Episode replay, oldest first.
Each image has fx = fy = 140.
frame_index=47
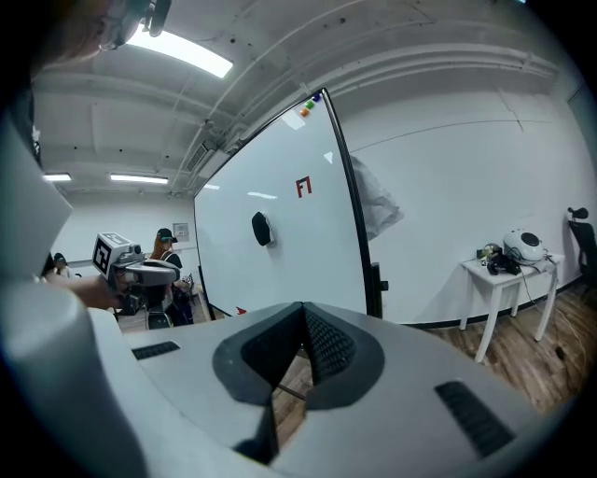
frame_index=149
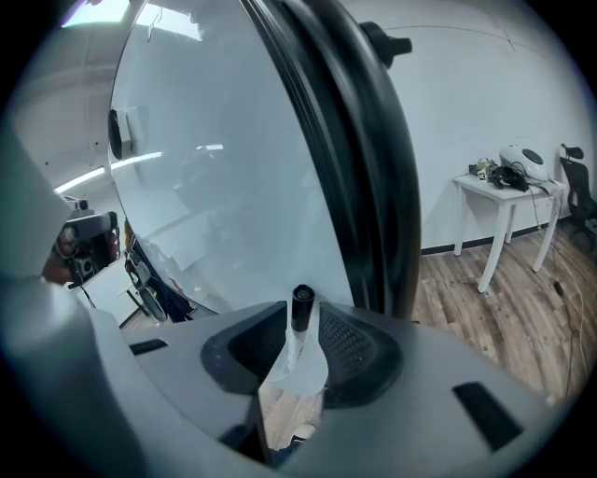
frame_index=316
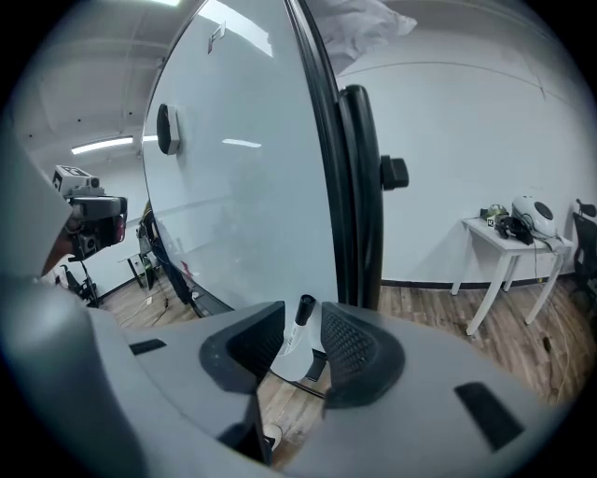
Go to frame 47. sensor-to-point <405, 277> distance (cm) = 125.8
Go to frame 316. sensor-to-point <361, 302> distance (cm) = 12.0
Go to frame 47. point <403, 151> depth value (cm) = 117.9
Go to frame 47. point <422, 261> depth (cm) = 115.7
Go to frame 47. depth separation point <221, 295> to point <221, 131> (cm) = 111.5
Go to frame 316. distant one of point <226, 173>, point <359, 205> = point <226, 173>
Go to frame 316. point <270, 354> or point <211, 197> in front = point <270, 354>
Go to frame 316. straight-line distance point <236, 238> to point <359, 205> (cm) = 17.8
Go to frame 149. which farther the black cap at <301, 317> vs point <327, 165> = black cap at <301, 317>
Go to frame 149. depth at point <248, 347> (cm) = 6.2
